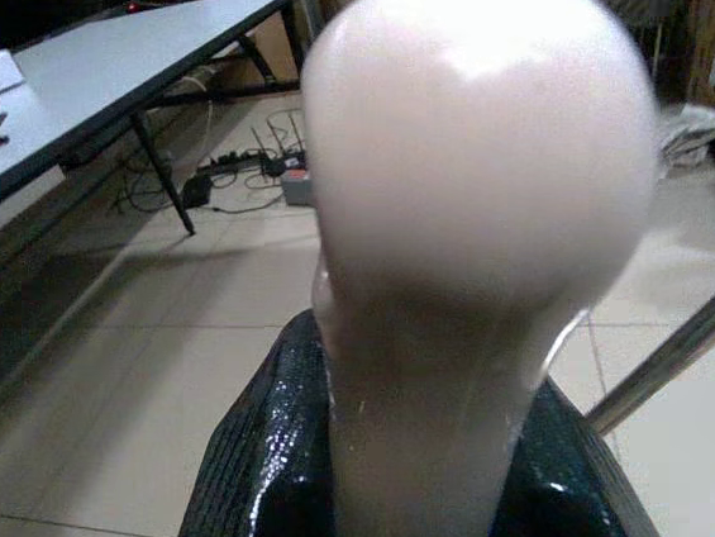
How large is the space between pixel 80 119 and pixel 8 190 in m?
0.134

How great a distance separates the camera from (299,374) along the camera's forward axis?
63 mm

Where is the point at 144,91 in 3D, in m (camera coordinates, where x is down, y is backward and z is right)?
(-0.239, -0.697, -0.288)

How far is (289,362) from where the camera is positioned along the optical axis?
0.214 ft

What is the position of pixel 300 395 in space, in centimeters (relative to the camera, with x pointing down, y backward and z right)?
(1.5, -6.1, -0.7)

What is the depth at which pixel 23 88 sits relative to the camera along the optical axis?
32.84 inches

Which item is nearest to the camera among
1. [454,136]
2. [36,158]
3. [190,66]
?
[454,136]

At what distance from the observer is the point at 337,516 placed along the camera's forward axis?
62 millimetres

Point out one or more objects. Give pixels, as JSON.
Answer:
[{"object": "rounded pale knob", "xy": [480, 139]}]

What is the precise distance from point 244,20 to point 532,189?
0.999m

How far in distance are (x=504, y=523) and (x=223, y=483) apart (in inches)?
1.27

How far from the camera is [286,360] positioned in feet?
0.219

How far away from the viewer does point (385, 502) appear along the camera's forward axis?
60mm

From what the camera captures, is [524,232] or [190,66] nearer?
[524,232]

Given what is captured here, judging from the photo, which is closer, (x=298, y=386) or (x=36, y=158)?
(x=298, y=386)

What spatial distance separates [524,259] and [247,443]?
39 millimetres

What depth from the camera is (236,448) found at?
62 mm

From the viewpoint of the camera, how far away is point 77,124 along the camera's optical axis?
0.598 meters
